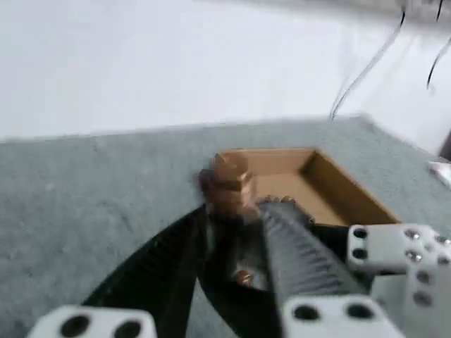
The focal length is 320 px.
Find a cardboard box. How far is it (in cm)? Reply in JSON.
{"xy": [303, 174], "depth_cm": 45.1}
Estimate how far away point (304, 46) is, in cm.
57.0
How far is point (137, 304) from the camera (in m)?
0.081
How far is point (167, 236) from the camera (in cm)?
11.2
